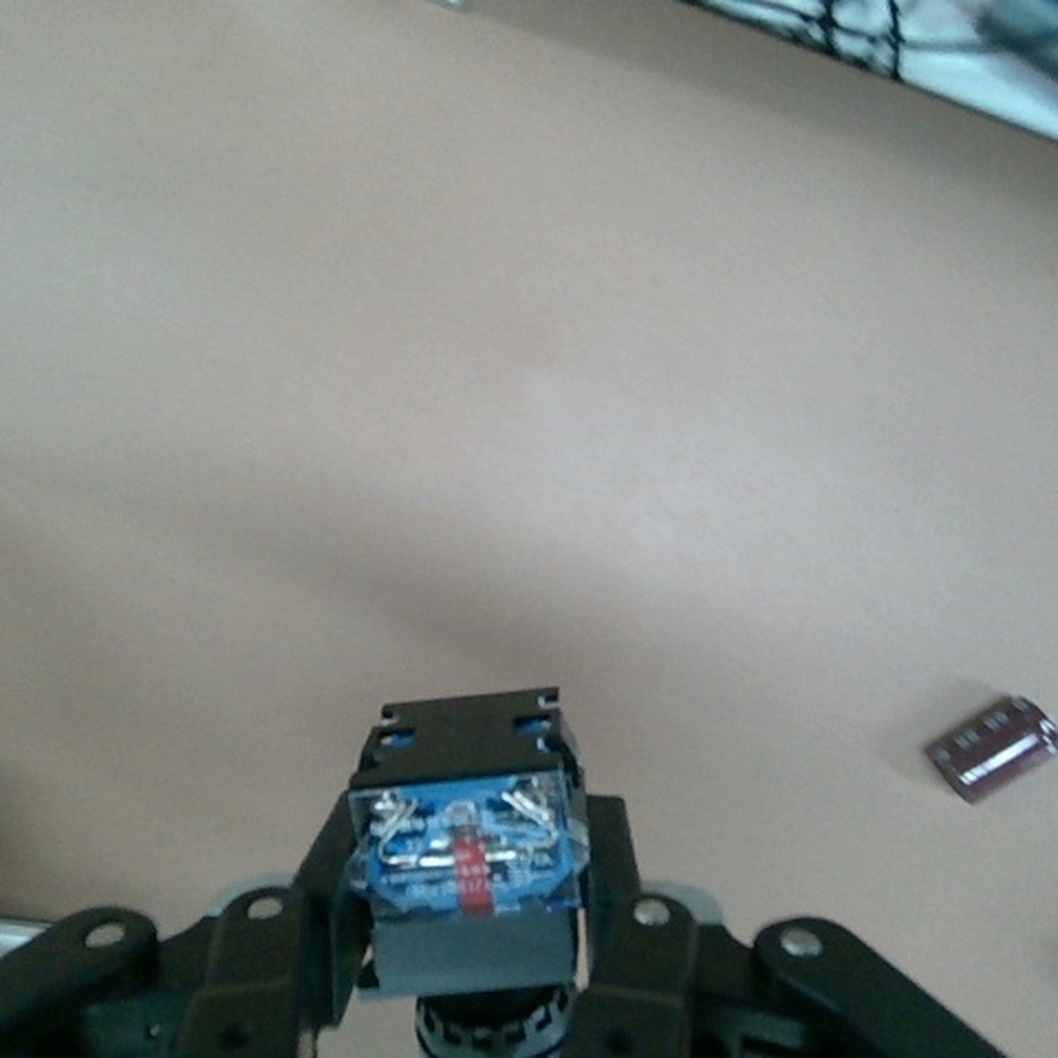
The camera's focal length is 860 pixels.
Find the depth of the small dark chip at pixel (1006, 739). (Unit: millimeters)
398 millimeters

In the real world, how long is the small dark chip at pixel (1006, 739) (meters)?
0.055 meters

